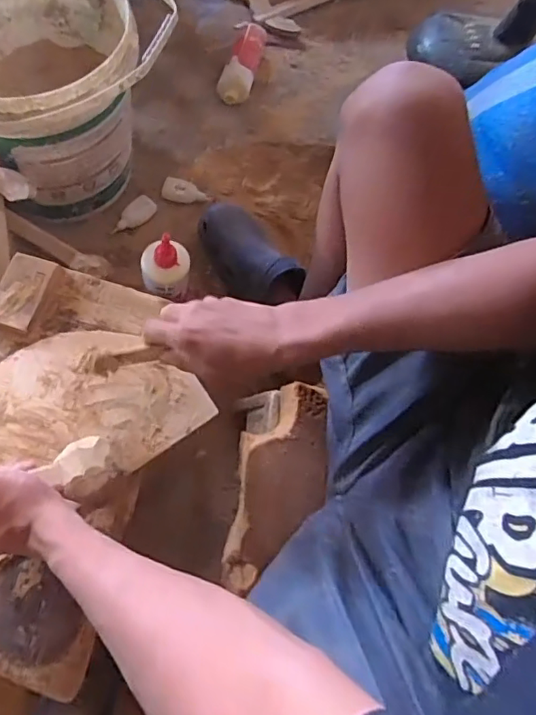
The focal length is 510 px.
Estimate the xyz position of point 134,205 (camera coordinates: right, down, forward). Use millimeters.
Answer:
(-237, -271, 837)

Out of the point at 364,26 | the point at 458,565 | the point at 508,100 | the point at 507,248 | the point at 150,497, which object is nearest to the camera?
the point at 458,565

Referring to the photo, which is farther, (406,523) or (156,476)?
(156,476)

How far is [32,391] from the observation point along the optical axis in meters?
0.560

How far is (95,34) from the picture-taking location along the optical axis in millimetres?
691

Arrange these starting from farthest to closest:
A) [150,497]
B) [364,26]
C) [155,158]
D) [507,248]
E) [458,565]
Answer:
[364,26] → [155,158] → [150,497] → [507,248] → [458,565]

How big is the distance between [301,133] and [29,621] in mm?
875

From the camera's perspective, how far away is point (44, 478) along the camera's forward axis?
1.626 ft

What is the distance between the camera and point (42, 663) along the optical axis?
1.689 ft

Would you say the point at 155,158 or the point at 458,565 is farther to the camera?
the point at 155,158

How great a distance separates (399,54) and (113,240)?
0.779 meters

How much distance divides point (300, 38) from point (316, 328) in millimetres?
883

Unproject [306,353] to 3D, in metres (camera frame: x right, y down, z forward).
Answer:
(0.025, -0.012, 0.467)

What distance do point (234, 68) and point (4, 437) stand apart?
0.781 meters

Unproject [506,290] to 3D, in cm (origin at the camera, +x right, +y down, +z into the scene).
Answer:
(16.8, -6.0, 42.4)

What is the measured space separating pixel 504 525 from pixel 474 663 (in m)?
0.082

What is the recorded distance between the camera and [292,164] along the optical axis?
97.0 cm

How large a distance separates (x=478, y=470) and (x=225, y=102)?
816mm

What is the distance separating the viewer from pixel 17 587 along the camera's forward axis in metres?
0.523

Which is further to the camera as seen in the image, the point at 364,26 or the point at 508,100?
the point at 364,26

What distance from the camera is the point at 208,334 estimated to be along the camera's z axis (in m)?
0.471

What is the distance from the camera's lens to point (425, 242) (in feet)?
1.667

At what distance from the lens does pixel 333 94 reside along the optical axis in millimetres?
1005
